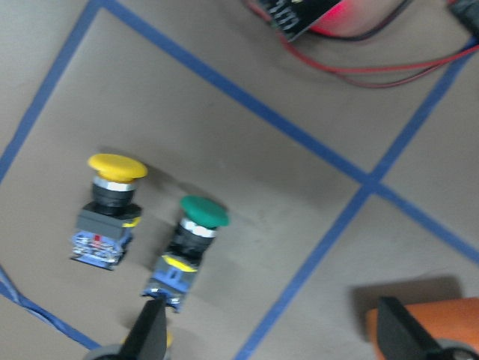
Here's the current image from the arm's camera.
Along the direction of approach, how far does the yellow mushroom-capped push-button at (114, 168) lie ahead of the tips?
Close to 8.2 cm.
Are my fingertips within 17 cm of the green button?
yep
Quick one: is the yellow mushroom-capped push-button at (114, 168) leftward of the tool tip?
yep
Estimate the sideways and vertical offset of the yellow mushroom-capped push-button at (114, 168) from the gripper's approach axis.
It's 10.0 cm to the left and 5.7 cm up in the gripper's frame.
